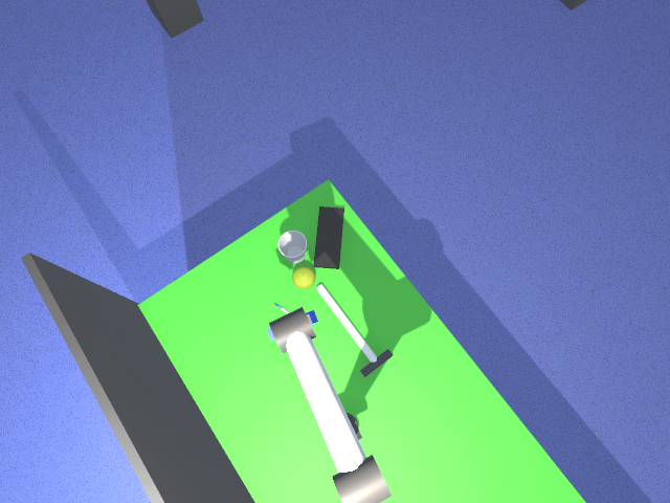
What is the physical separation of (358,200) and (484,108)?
887mm

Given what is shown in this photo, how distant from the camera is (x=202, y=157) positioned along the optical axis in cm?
243.7

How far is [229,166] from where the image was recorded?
2420 mm

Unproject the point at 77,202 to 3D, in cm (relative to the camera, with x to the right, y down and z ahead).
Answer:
(-133.0, -25.2, 236.5)

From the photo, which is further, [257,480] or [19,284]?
[19,284]

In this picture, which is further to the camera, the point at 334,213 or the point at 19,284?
the point at 19,284

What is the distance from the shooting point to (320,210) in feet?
5.14

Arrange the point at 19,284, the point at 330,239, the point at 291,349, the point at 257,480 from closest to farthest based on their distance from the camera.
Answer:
the point at 291,349, the point at 257,480, the point at 330,239, the point at 19,284

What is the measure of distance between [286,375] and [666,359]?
1801 mm

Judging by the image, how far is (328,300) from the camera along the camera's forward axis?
146.8 cm

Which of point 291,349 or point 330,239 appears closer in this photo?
point 291,349

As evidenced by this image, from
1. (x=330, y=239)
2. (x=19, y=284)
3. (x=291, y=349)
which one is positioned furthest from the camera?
(x=19, y=284)

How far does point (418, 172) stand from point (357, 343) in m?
1.25

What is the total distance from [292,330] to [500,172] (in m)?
1.89

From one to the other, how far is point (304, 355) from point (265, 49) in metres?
2.30

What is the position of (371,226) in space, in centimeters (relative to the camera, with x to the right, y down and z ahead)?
(18.2, -12.4, 230.6)

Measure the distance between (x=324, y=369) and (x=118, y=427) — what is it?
41.9 cm

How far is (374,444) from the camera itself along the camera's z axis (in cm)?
135.8

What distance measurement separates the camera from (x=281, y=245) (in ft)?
4.80

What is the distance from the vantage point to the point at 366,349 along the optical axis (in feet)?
4.65

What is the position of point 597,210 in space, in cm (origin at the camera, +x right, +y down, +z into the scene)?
(133.1, -21.0, 232.0)

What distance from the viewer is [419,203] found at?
2.34 meters

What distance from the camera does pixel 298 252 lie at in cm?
154.0
